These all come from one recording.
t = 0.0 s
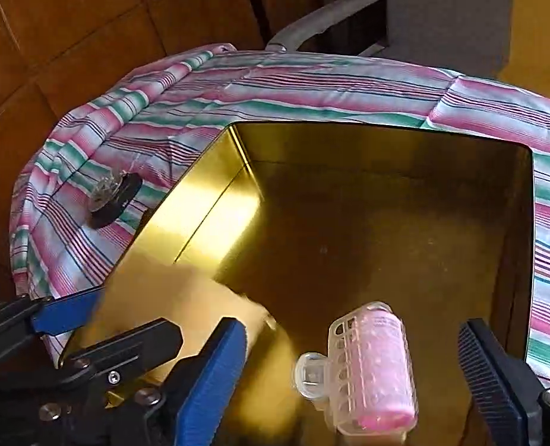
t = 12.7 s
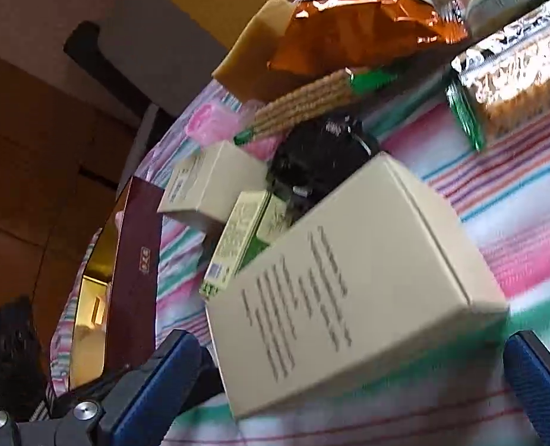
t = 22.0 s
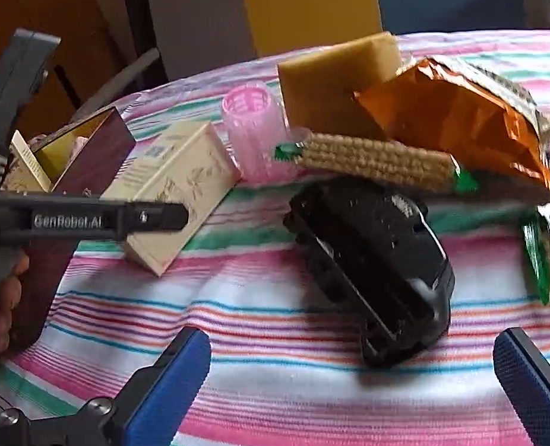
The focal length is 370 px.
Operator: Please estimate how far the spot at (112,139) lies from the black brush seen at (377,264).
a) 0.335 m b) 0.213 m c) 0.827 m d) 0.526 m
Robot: a
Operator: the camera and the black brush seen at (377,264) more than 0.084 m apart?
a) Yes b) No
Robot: a
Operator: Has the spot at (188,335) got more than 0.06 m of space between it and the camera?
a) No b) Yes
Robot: b
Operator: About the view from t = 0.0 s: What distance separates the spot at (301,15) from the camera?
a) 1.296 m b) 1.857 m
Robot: a
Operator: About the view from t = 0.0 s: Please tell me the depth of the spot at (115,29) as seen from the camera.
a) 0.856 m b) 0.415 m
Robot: a
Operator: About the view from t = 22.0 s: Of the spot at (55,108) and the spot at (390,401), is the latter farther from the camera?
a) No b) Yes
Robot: a
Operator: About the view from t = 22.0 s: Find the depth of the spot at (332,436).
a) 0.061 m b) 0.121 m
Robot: b
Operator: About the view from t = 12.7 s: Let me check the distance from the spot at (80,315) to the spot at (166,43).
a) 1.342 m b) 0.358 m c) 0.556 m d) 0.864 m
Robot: d
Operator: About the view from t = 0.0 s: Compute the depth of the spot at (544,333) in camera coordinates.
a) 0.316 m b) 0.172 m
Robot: b
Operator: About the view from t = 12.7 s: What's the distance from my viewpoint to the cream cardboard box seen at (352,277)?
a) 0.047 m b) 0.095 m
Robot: b
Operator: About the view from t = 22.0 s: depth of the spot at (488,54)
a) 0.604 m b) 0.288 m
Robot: b
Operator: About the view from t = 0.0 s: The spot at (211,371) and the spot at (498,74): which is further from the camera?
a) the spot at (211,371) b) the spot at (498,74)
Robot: b
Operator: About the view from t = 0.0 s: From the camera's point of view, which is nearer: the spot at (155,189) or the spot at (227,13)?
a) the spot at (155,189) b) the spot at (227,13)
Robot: a
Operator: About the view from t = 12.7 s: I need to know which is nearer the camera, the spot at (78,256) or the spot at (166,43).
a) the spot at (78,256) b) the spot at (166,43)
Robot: b
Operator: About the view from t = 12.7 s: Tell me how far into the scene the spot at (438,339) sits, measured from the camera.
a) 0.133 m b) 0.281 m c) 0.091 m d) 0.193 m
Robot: c
